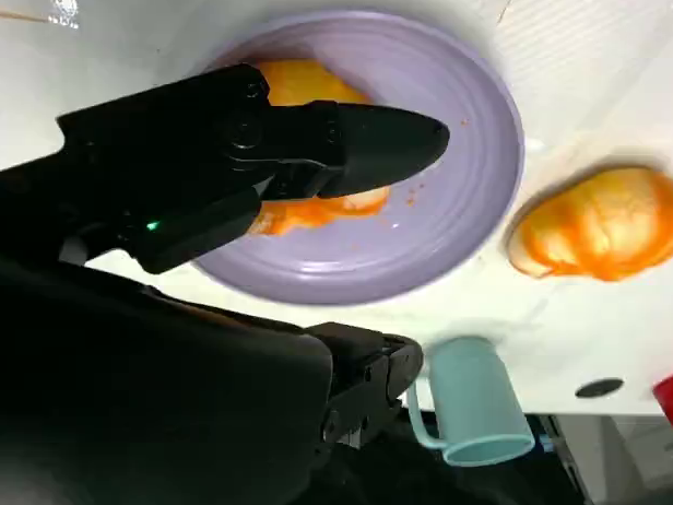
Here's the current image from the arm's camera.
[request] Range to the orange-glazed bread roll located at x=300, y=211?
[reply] Approx. 23.5 centimeters.
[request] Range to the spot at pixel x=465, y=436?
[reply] Approx. 34.6 centimeters.
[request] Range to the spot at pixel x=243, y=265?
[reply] Approx. 28.3 centimeters.
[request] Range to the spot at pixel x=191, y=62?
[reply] Approx. 19.7 centimeters.
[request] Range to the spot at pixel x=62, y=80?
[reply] Approx. 19.8 centimeters.
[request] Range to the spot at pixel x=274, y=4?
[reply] Approx. 18.1 centimeters.
